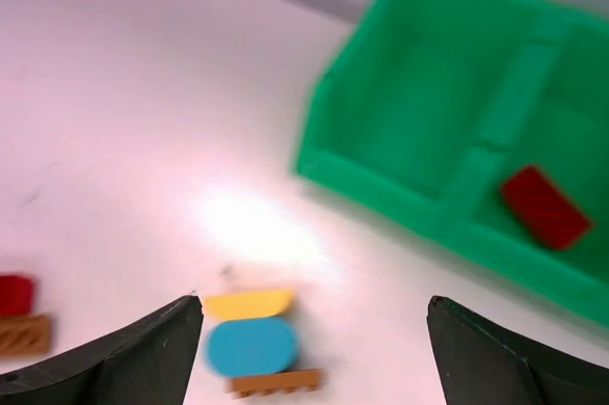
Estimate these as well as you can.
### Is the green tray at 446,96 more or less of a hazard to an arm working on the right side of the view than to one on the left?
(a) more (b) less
(a)

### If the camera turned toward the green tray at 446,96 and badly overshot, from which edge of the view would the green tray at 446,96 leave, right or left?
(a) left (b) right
(a)

